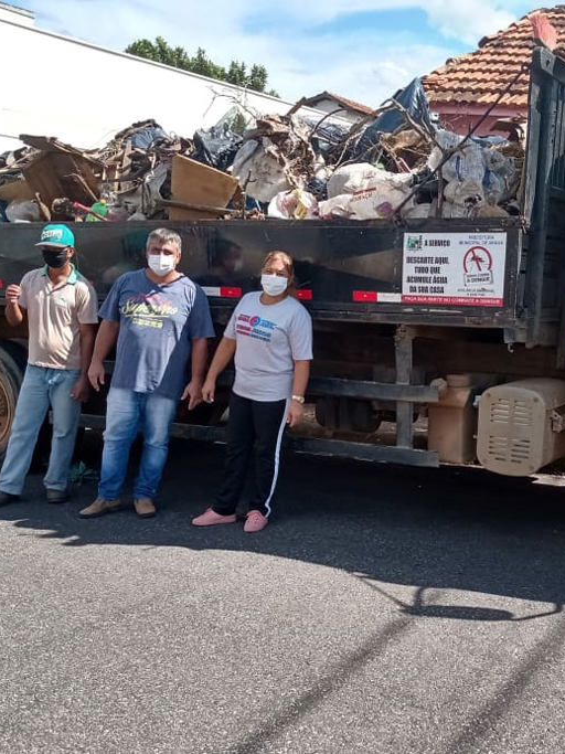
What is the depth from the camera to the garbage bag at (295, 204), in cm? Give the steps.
Opposite edges: (267, 207), (318, 207)
True size parallel to the image plane ~ 33.0 cm
Apparent size = 318 - 267 = 51 px
Focal length ~ 920 px
Distance = focal length * true size / apparent size = 920 * 33.0 / 51 = 595.3 cm
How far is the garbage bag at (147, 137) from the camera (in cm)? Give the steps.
Opposite edges: (131, 140), (167, 134)
True size parallel to the image plane ~ 31.8 cm
Apparent size = sqrt((167 - 131)**2 + (140 - 134)**2) = 36 px
Distance = focal length * true size / apparent size = 920 * 31.8 / 36 = 812.7 cm
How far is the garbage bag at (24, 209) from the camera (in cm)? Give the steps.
Opposite edges: (5, 212), (40, 210)
True size parallel to the image plane ~ 27.6 cm
Apparent size = sqrt((40 - 5)**2 + (212 - 210)**2) = 35 px
Distance = focal length * true size / apparent size = 920 * 27.6 / 35 = 725.5 cm
